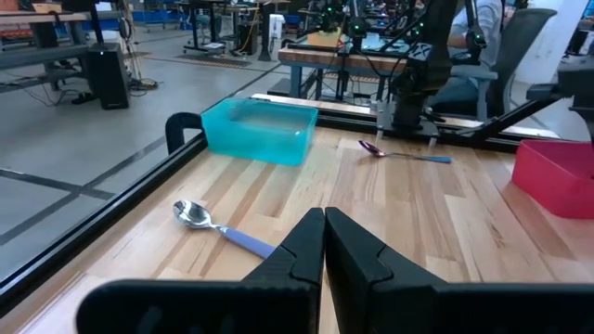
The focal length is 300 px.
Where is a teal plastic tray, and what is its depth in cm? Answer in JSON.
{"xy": [256, 129], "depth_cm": 49.6}
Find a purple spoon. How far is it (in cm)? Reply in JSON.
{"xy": [378, 153], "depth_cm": 55.9}
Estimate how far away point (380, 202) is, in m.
0.432
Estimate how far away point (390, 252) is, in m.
0.071
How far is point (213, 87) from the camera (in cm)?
382.1
